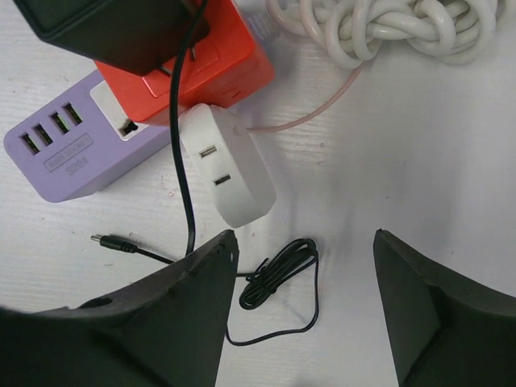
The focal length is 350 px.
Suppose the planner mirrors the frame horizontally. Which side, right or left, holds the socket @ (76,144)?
Right.
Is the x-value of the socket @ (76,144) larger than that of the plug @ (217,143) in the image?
No.
